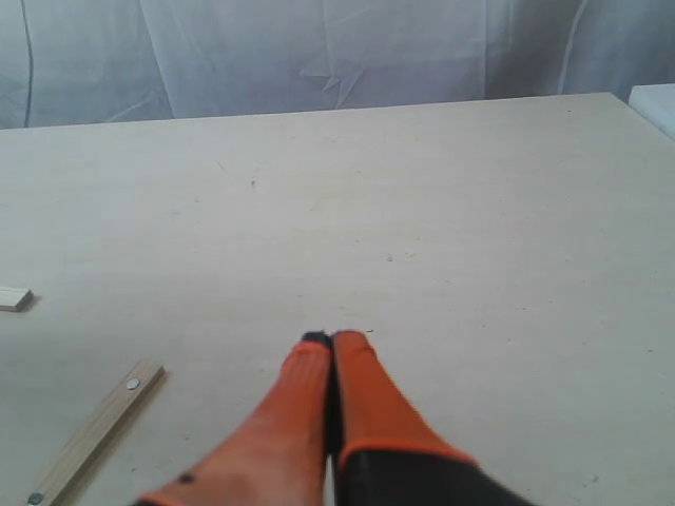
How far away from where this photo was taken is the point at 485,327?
354mm

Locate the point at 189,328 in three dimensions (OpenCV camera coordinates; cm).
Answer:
(-10.4, 7.0, 37.1)

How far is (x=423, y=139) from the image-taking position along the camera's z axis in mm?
587

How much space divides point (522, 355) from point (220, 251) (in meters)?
0.250

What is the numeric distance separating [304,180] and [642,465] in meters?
0.365

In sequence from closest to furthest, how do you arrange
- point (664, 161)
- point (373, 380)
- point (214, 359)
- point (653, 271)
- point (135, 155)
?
point (373, 380)
point (214, 359)
point (653, 271)
point (664, 161)
point (135, 155)

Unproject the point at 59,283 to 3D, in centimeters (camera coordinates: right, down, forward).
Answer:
(-22.2, 4.2, 42.1)

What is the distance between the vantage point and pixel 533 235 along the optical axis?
432 millimetres

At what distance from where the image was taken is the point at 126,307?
15.43 inches

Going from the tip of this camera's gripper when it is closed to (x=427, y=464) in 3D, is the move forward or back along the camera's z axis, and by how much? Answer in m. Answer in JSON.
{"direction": "back", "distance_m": 0.052}

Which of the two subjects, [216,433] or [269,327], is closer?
[216,433]

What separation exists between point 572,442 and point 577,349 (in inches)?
2.71

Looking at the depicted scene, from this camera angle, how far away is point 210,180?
0.541 m

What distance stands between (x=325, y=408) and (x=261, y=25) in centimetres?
69.2

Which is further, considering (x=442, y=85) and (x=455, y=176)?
(x=442, y=85)

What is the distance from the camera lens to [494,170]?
0.523 metres

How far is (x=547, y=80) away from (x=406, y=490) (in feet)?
2.534

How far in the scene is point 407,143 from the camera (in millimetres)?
582

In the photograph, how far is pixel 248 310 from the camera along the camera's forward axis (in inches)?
14.98

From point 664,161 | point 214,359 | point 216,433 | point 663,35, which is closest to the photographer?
point 216,433

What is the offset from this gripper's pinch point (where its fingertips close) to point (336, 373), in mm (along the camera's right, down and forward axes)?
(1, -5, -23)

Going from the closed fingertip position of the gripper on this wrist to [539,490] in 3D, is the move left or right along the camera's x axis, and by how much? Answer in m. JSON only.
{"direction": "right", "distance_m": 0.103}

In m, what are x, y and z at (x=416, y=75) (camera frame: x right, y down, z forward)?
(0.113, -0.218, 0.734)

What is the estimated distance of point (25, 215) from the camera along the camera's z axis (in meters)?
0.507

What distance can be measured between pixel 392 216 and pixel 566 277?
0.497 ft

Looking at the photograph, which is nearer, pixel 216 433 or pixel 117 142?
pixel 216 433

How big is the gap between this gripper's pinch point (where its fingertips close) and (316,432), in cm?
4.3
